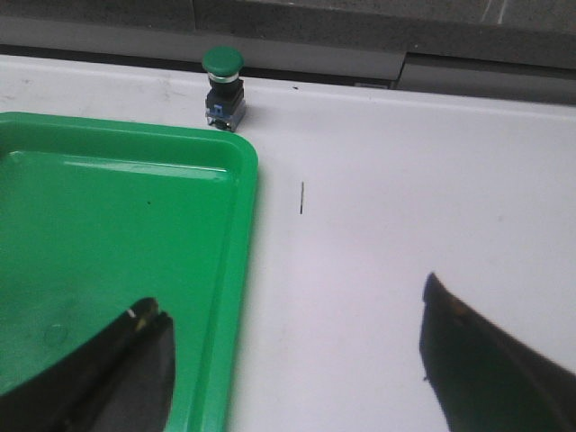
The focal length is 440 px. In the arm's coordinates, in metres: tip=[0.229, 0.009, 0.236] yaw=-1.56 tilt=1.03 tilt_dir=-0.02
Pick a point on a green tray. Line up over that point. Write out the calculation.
Green tray: pixel (121, 213)
Going straight down, the gripper lands: below the picture
Error right in the picture ≈ -0.140 m
Error up in the picture ≈ 0.188 m
Picture right, in the arm's axes = (cos(yaw), sin(yaw)) = (cos(-1.56), sin(-1.56)) = (0.011, -1.000)
Picture up, in the arm's axes = (-sin(yaw), cos(yaw)) = (1.000, 0.011)
Move = error right × picture right + error up × picture up = -0.140 × (0.011, -1.000) + 0.188 × (1.000, 0.011) = (0.186, 0.142) m
New position = tip + move = (0.229, 0.009) + (0.186, 0.142) = (0.415, 0.151) m
Length of the move = √(0.186² + 0.142²) = 0.234 m
Lined up to begin with (within 0.02 m)? 0.234 ≥ 0.02, so no
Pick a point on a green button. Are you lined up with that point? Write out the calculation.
Green button: pixel (222, 60)
Going straight down, the gripper lands: below the picture
Error right in the picture ≈ -0.055 m
Error up in the picture ≈ 0.308 m
Picture right, in the arm's axes = (cos(yaw), sin(yaw)) = (cos(-1.56), sin(-1.56)) = (0.011, -1.000)
Picture up, in the arm's axes = (-sin(yaw), cos(yaw)) = (1.000, 0.011)
Move = error right × picture right + error up × picture up = -0.055 × (0.011, -1.000) + 0.308 × (1.000, 0.011) = (0.307, 0.058) m
New position = tip + move = (0.229, 0.009) + (0.307, 0.058) = (0.536, 0.067) m
Length of the move = √(0.307² + 0.058²) = 0.312 m
Lined up (within 0.02 m)? 0.312 ≥ 0.02, so no
